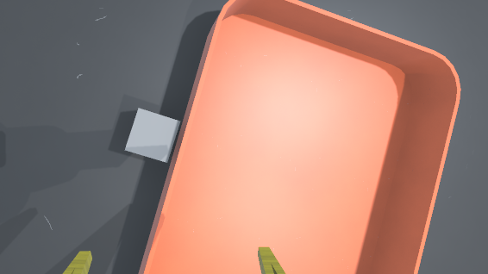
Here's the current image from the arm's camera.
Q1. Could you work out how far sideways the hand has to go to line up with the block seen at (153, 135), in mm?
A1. Left: 22 mm

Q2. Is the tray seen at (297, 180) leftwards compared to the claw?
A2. No

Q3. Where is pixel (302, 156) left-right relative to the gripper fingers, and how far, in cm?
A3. Right: 11 cm

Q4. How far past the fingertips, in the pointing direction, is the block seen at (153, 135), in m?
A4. 0.10 m

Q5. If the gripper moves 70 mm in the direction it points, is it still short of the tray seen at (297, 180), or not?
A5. Yes

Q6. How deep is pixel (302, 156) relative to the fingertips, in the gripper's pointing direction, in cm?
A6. 13 cm

